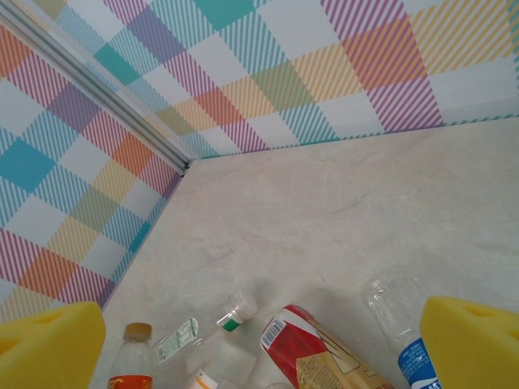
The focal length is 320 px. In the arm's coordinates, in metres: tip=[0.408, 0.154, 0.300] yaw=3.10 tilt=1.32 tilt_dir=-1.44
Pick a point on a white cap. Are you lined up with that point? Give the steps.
White cap: at (234, 312)
Where the gripper would land if lowered vertically: below the image
Offset right in the image ~ -0.206 m
Offset up in the image ~ 0.159 m
Image right, in the arm's axes = (cos(yaw), sin(yaw)) = (cos(3.10), sin(3.10)) = (-0.999, 0.042)
Image up, in the arm's axes = (-sin(yaw), cos(yaw)) = (-0.042, -0.999)
Move = offset right * image right + offset up * image up = -0.206 * (-0.999, 0.042) + 0.159 * (-0.042, -0.999) = (0.199, -0.167) m
Target = tip + move = (0.408, 0.154) + (0.199, -0.167) = (0.607, -0.013) m
Distance to move = sqrt(0.199**2 + (-0.167)**2) = 0.260 m
Lined up (within 0.02 m)? 0.260 >= 0.02, so no
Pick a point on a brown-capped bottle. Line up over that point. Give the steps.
Brown-capped bottle: at (132, 357)
Where the gripper would land if lowered vertically: below the image
Offset right in the image ~ -0.364 m
Offset up in the image ~ 0.123 m
Image right, in the arm's axes = (cos(yaw), sin(yaw)) = (cos(3.10), sin(3.10)) = (-0.999, 0.042)
Image up, in the arm's axes = (-sin(yaw), cos(yaw)) = (-0.042, -0.999)
Move = offset right * image right + offset up * image up = -0.364 * (-0.999, 0.042) + 0.123 * (-0.042, -0.999) = (0.358, -0.138) m
Target = tip + move = (0.408, 0.154) + (0.358, -0.138) = (0.766, 0.016) m
Distance to move = sqrt(0.358**2 + (-0.138)**2) = 0.384 m
Already lined up (within 0.02 m)? 0.384 >= 0.02, so no
